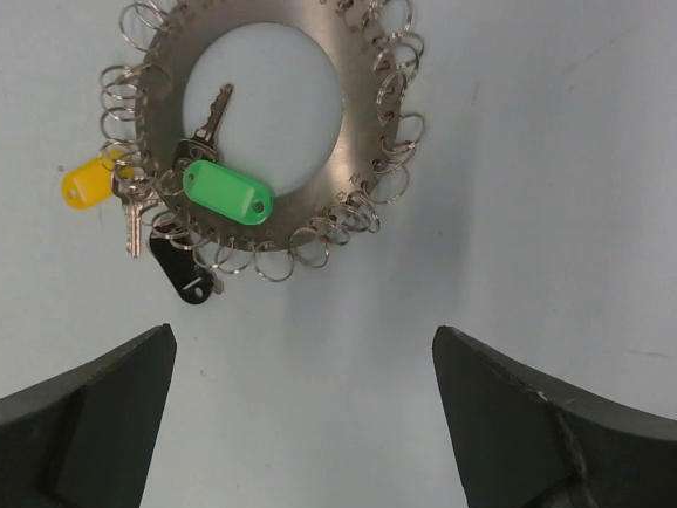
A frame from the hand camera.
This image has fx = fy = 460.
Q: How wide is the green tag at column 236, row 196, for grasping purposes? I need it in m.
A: 0.023 m.
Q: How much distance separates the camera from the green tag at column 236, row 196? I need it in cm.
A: 23.3 cm.
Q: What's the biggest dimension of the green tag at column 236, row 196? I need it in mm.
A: 51 mm.
